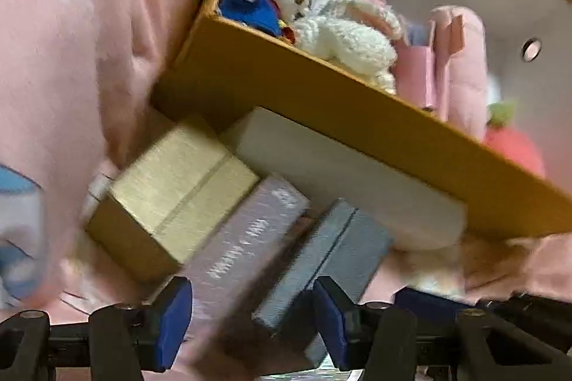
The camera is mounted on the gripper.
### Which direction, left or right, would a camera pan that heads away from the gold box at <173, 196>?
Right.

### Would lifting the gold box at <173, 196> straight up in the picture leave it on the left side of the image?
Yes.

